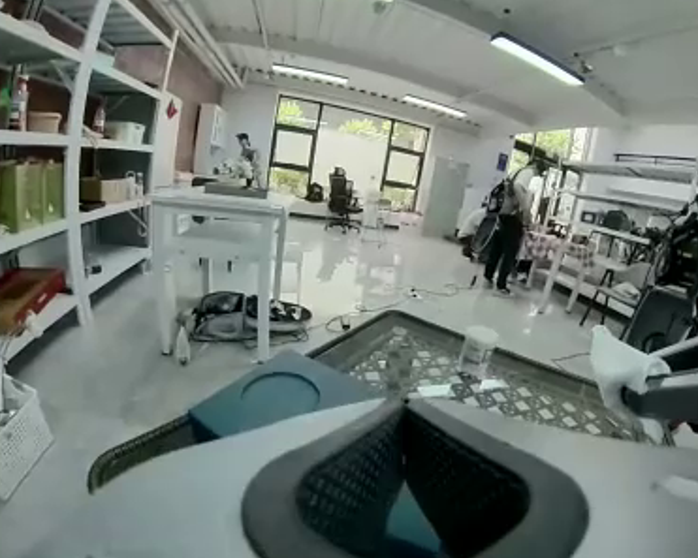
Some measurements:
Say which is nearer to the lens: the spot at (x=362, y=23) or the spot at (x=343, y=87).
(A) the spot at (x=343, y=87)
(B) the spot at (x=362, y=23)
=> (B)
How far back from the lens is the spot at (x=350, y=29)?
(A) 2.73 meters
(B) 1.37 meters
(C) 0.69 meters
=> (A)
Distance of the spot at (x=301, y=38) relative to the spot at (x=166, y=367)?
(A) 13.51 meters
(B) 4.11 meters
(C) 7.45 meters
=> (B)
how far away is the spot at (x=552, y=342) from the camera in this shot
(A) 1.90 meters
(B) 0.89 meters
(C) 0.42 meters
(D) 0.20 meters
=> (A)
